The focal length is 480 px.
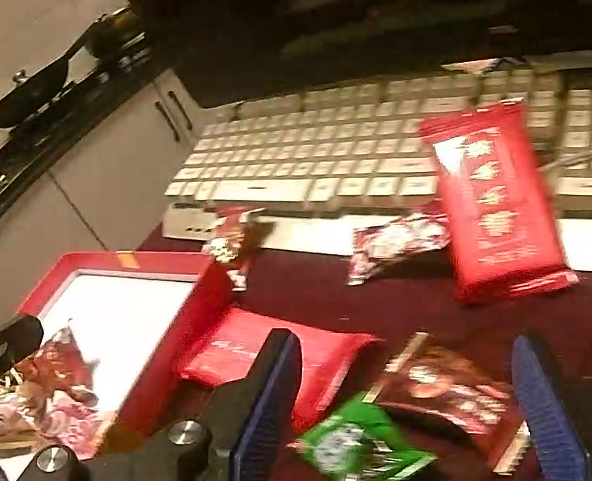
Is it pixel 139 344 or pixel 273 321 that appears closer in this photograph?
pixel 273 321

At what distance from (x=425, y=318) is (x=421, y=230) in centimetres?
5.0

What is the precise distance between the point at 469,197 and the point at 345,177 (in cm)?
11.1

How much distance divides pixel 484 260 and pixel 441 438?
89mm

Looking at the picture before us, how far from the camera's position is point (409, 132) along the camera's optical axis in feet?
1.04

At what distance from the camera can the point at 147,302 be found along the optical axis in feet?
1.20

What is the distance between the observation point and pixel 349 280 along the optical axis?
0.29 metres

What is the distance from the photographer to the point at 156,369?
26.6 centimetres

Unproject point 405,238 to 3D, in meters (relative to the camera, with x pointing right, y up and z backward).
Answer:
(0.061, 0.001, -0.263)

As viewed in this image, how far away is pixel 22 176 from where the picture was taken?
0.97 metres

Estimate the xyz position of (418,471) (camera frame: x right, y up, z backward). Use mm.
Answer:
(44, -91, -167)

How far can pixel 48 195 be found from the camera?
1.01m

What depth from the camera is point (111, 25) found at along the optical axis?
50.88 inches

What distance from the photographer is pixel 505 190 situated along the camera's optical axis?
22.6 cm

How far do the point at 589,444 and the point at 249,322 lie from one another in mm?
227

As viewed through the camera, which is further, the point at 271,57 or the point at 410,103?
the point at 271,57

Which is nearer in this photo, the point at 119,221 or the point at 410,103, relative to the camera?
the point at 410,103
